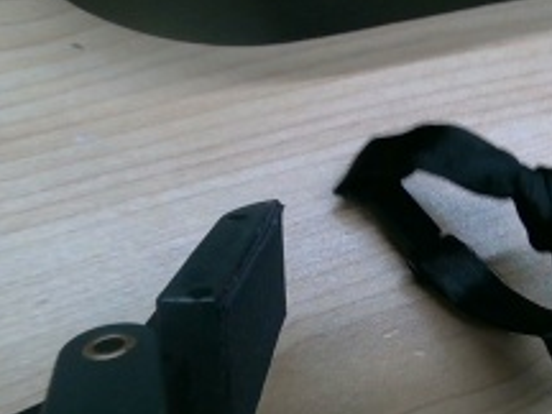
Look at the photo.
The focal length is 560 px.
Input: Along the viewing direction, how far away is the point at [26, 284]? (Unit: centimetres) No need to be exact. Tell me briefly.
Output: Roughly 13 centimetres.
Input: What's the depth to the point at [310, 251]? (Unit: centimetres) No need to be exact. Tell me briefly.
Output: The point at [310, 251] sits about 13 centimetres away.
Input: Tell me which of the point at [502, 31] and the point at [364, 192] is more distant from the lens. Tell me briefly.
Output: My answer is the point at [502, 31].
Input: Say the depth of the point at [540, 205]. (Unit: centimetres) No need to be exact. Tell me briefly.
Output: The camera is 10 centimetres from the point at [540, 205].
Input: How far is the point at [134, 65] from me, looking through this camera? (Unit: centimetres) No need to be exact. Tell me briefly.
Output: Around 15 centimetres.
Input: the point at [548, 31] further than 40 centimetres from cam
Return a boolean.
Output: False
Input: How far off is the point at [540, 205] from the point at [26, 284]? (Unit: centimetres) No need to be exact. Tell me briefly.
Output: Roughly 11 centimetres in a straight line.
